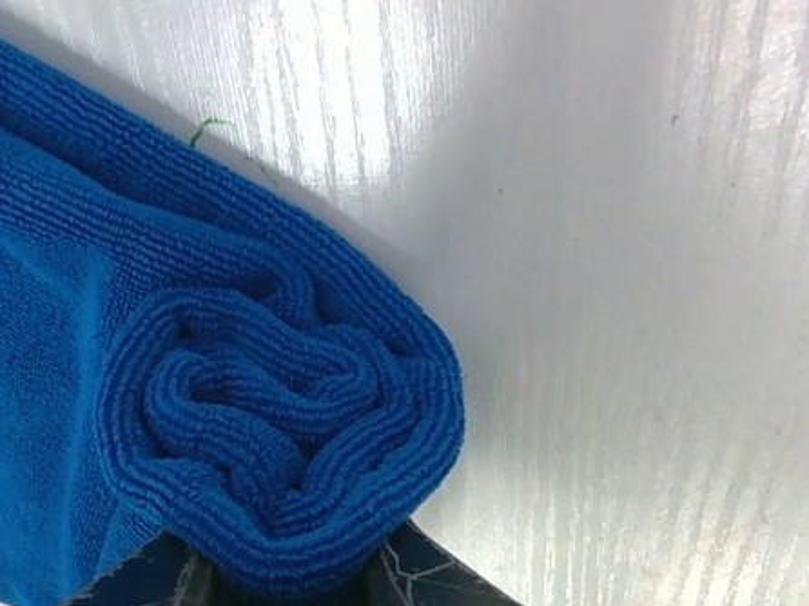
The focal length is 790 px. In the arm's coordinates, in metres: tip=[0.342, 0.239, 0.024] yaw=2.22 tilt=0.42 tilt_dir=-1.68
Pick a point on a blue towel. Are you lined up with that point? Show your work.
Blue towel: at (66, 351)
Where the gripper would land: (320, 426)
Gap right in the image: about -0.051 m
Gap up in the image: about 0.016 m
Image right, in the arm's axes = (cos(yaw), sin(yaw)) = (cos(2.22), sin(2.22)) = (-0.605, 0.797)
Image up, in the arm's axes = (-sin(yaw), cos(yaw)) = (-0.797, -0.605)
Move = gap right * image right + gap up * image up = -0.051 * (-0.605, 0.797) + 0.016 * (-0.797, -0.605) = (0.018, -0.050) m
New position = tip + move = (0.342, 0.239) + (0.018, -0.050) = (0.360, 0.189) m
Length of the move = sqrt(0.018^2 + (-0.050)^2) = 0.053 m
Lined up (within 0.02 m)? 0.053 >= 0.02, so no
